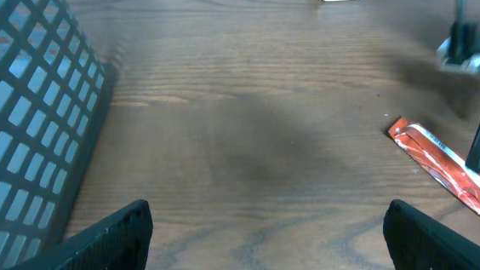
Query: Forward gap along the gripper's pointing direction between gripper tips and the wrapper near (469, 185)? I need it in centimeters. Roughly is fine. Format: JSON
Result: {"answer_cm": 19}
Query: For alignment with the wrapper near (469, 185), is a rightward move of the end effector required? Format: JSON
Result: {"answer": true}
